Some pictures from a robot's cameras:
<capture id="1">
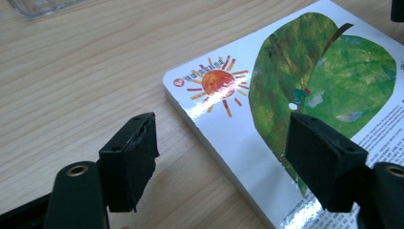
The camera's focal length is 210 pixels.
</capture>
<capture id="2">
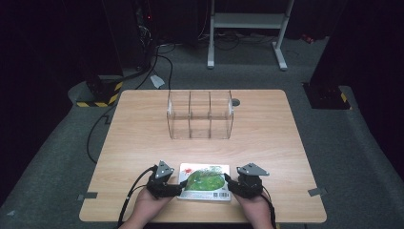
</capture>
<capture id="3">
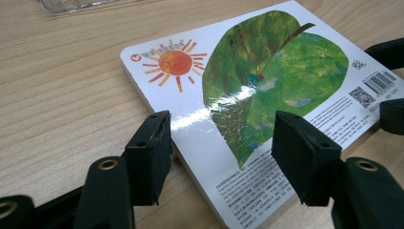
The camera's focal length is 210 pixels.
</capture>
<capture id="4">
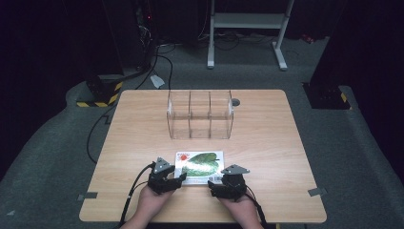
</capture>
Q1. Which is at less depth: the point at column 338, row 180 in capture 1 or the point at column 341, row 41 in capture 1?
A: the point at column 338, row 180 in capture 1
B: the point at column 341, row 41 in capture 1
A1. A

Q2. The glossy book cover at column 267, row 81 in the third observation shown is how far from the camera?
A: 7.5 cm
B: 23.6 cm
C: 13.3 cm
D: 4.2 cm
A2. C

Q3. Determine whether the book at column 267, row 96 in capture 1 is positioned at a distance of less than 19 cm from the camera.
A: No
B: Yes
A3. B

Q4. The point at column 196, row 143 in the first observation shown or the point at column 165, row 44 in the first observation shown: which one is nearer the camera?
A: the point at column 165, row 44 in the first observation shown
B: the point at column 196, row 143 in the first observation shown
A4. B

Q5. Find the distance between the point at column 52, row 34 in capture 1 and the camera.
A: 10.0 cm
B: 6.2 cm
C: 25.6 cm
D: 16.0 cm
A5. D

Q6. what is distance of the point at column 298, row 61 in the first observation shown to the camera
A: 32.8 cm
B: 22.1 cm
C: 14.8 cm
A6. C

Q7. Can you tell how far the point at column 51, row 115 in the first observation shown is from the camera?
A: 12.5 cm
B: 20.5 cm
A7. A

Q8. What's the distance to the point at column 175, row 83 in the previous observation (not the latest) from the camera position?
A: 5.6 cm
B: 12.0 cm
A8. B

